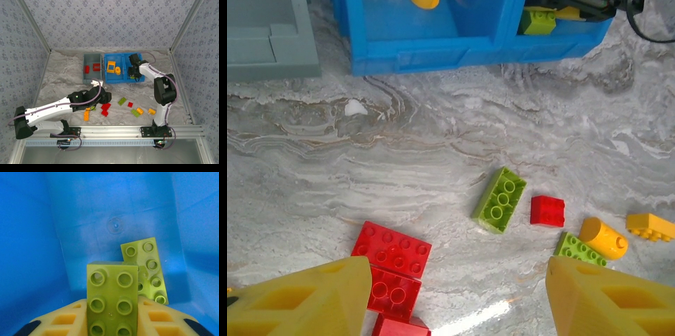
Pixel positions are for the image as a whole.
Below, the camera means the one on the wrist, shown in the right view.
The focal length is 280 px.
Operator: In the approach direction, what's the distance between the fingertips and the green lego at 499,199?
Robot: 17.9 cm
Operator: Must the jaws be moved left so they line up with the green lego at 499,199? (yes/no)
Robot: no
